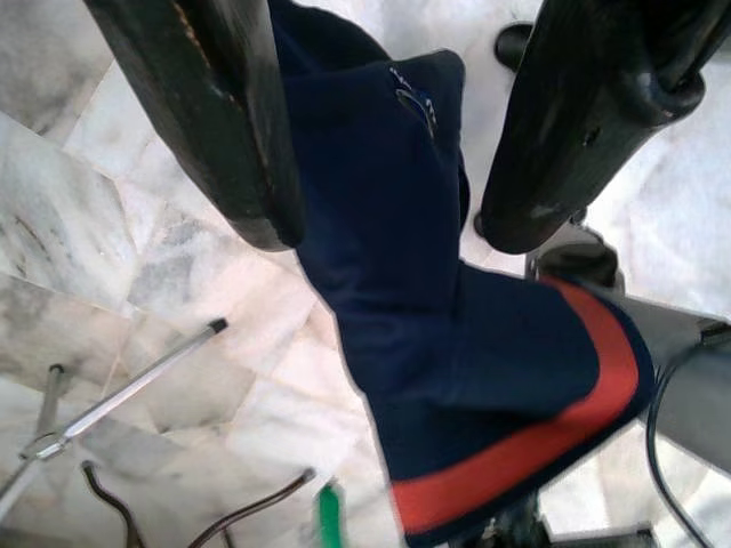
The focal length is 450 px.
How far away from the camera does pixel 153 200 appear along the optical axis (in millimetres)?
856

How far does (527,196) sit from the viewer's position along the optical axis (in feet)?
0.27

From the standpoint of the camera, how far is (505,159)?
8.3 cm

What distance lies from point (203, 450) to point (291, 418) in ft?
0.82

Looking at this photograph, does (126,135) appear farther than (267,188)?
Yes

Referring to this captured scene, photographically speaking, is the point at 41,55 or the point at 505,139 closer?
the point at 505,139

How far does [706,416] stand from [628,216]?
24.35 inches

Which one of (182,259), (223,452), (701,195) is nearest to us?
(701,195)

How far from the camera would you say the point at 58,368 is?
1.02m

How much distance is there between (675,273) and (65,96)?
3.738ft

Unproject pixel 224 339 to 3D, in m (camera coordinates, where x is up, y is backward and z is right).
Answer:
(-0.126, -0.978, -0.305)

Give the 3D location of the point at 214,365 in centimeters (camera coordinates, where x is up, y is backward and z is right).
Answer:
(-18.8, -100.8, -33.8)

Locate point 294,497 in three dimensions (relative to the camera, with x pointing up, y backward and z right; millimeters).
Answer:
(-555, -1162, -185)

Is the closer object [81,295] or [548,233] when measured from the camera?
[548,233]

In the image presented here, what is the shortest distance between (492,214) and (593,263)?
39.7 centimetres

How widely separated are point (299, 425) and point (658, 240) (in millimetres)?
834

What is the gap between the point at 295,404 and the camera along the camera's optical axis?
1043 millimetres

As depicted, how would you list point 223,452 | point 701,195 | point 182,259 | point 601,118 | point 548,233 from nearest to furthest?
1. point 601,118
2. point 548,233
3. point 701,195
4. point 182,259
5. point 223,452

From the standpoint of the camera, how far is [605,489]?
108.3 cm

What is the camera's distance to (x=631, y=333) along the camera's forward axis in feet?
0.62

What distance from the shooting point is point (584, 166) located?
6.9 cm

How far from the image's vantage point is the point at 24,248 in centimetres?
91.6

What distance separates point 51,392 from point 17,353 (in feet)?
0.52
